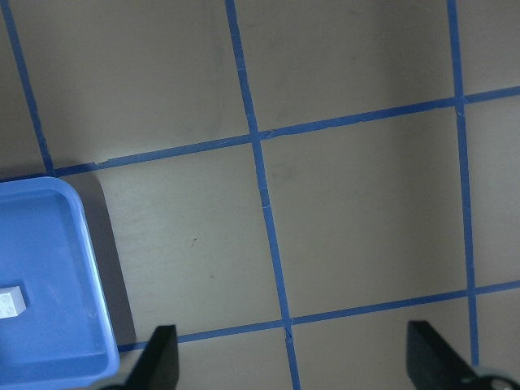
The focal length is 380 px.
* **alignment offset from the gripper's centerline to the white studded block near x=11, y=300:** Left 31.7 cm; down 10.3 cm
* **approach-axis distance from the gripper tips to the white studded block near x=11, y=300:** 28.7 cm
